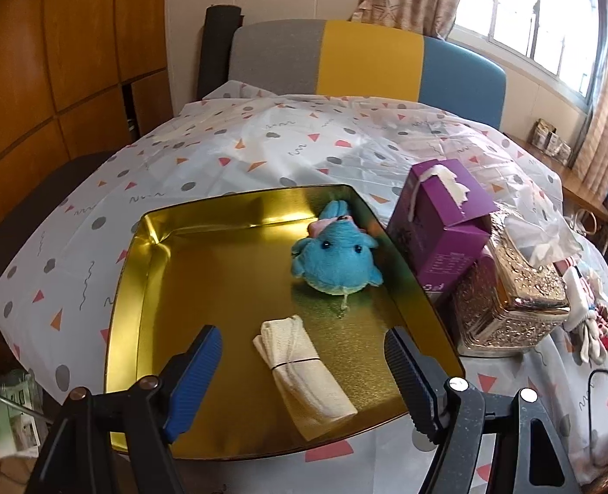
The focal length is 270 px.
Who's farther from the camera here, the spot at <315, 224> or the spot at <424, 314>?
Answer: The more distant is the spot at <315, 224>.
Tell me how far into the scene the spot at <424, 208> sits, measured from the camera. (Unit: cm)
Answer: The depth is 22.8 cm.
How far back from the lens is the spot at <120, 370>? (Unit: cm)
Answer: It's roughly 16.9 cm from the lens.
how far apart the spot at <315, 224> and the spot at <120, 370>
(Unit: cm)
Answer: I'd say 26.5 cm.
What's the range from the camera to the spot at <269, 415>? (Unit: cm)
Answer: Its depth is about 18.6 cm.
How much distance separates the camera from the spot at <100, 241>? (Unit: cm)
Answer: About 33.0 cm from the camera.
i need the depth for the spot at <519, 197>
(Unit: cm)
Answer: It's about 42.4 cm away.
